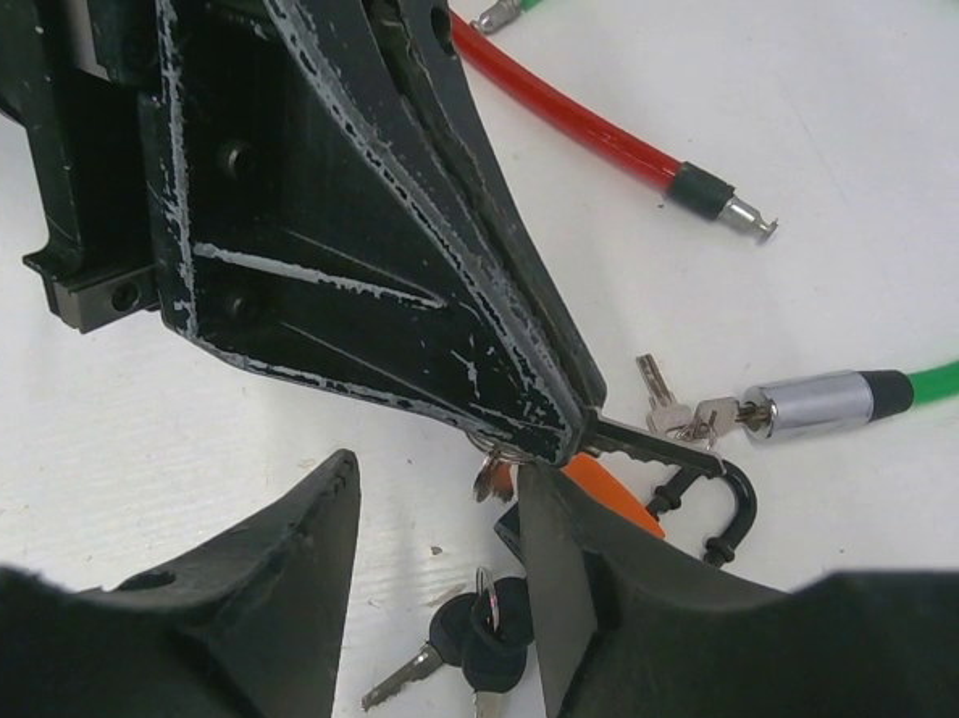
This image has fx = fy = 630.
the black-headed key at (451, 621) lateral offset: right by 0.4 cm
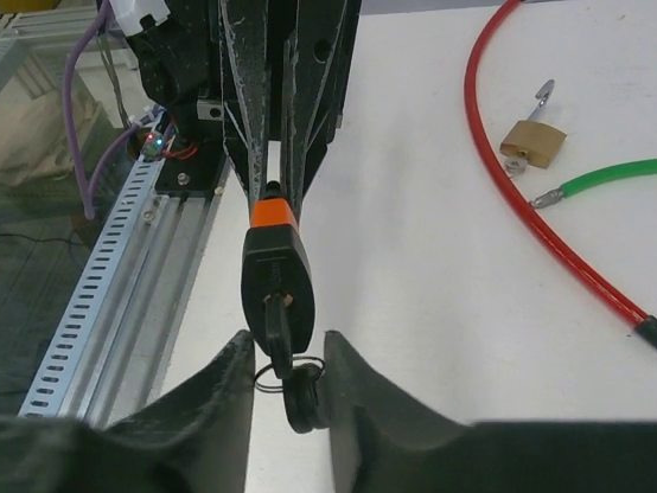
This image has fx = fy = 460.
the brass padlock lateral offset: right by 23.0 cm
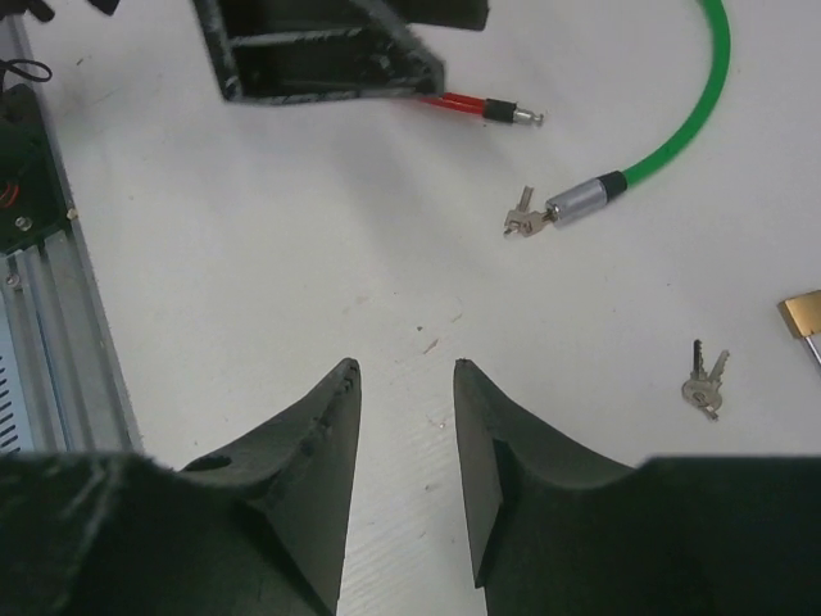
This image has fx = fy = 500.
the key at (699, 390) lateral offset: right by 18.9 cm
